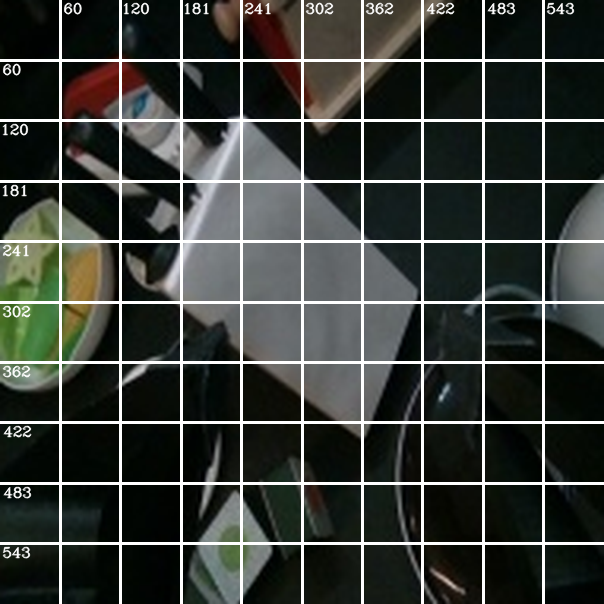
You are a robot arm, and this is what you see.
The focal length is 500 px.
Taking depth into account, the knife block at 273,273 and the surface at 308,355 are 4 cm apart.
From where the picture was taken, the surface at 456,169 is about 35 cm away.
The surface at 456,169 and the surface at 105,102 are 28 cm apart.
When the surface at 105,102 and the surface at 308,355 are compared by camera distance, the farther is the surface at 105,102.
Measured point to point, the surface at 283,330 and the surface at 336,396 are 5 cm apart.
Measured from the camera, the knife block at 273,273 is 25 cm away.
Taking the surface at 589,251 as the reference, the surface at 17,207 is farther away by 19 cm.
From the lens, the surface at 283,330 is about 26 cm away.
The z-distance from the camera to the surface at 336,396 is 30 cm.
